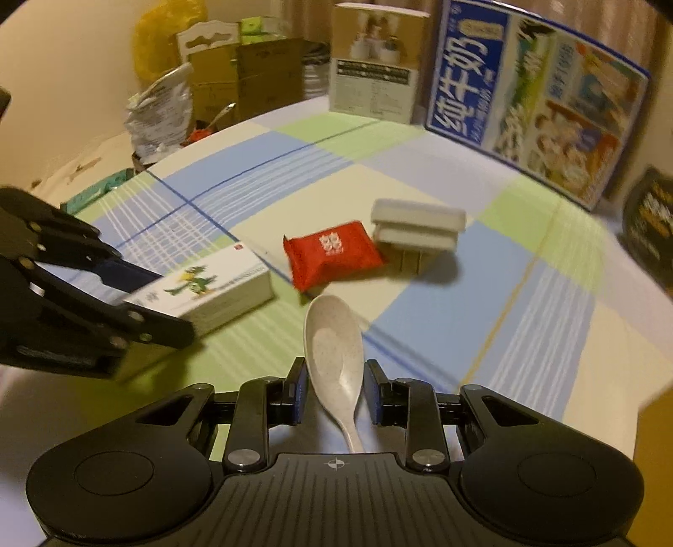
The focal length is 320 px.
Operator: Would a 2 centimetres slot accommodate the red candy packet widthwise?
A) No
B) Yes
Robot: A
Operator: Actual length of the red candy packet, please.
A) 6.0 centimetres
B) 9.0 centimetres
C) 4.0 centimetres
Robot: A
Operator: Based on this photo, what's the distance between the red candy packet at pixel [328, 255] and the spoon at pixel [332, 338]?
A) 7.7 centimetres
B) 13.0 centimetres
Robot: A
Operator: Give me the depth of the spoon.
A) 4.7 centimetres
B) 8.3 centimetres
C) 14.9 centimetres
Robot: C
